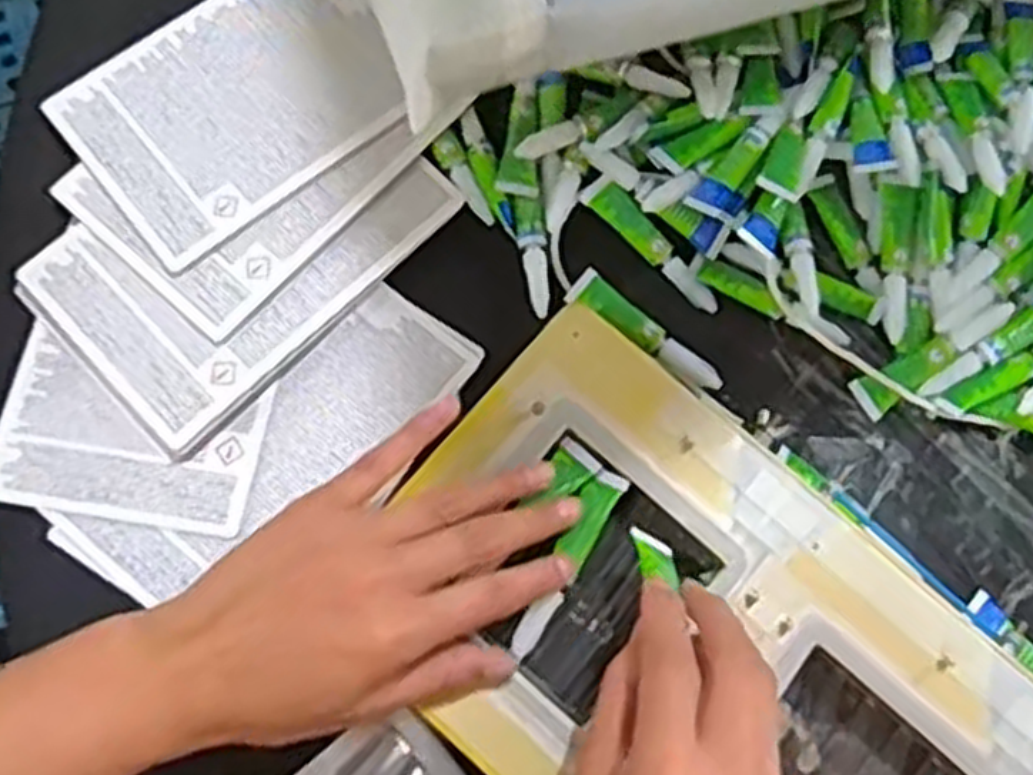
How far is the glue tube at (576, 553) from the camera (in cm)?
43.9
